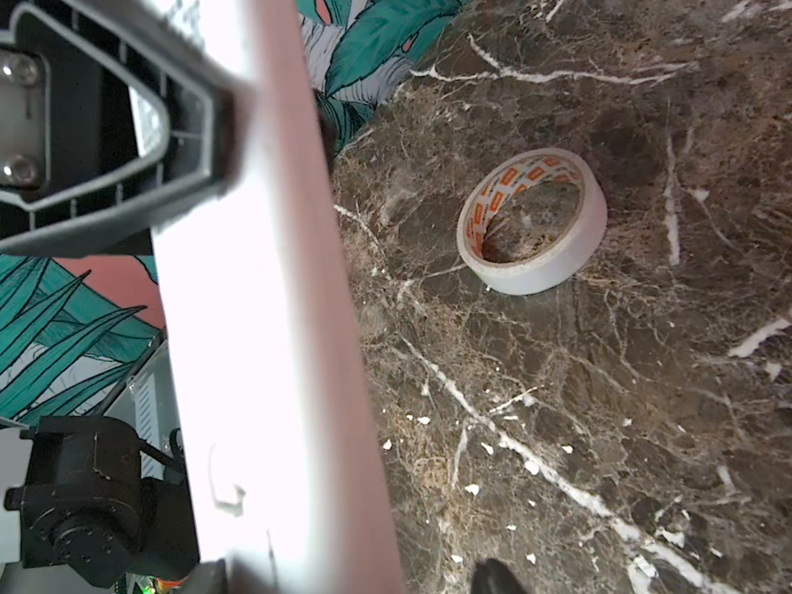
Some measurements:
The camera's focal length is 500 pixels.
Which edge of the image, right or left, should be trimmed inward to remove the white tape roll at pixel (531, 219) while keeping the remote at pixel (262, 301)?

right

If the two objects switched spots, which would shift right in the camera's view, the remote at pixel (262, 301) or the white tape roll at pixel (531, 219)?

the remote

